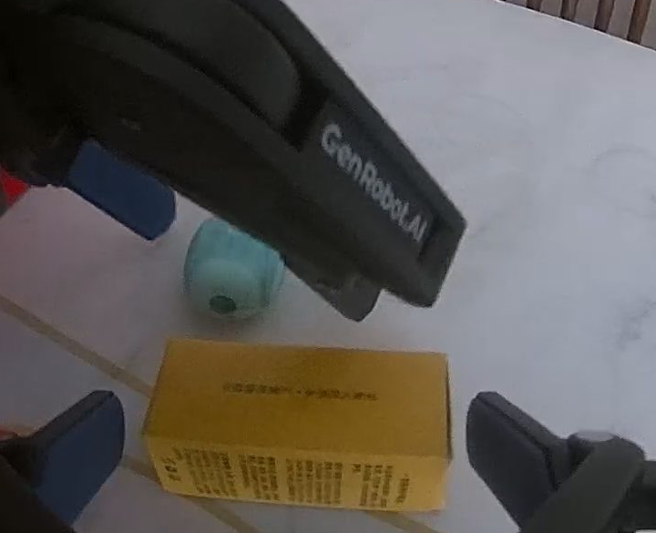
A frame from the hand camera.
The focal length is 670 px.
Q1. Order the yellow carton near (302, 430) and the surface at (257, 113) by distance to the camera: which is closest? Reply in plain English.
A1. Of the surface at (257, 113) and the yellow carton near (302, 430), the one nearer the lens is the surface at (257, 113).

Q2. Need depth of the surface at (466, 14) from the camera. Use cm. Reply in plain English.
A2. Relative to the camera, the surface at (466, 14) sits at a depth of 35.8 cm.

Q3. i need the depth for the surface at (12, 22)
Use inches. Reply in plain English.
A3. The estimated depth of the surface at (12, 22) from the camera is 2.6 in.

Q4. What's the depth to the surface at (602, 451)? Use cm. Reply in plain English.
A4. The surface at (602, 451) has a depth from the camera of 8.9 cm.

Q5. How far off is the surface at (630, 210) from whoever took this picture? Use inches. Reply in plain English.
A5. The surface at (630, 210) has a depth from the camera of 9.7 in.

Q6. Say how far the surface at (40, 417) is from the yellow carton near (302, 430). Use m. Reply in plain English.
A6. The Euclidean distance from the surface at (40, 417) to the yellow carton near (302, 430) measures 0.087 m.

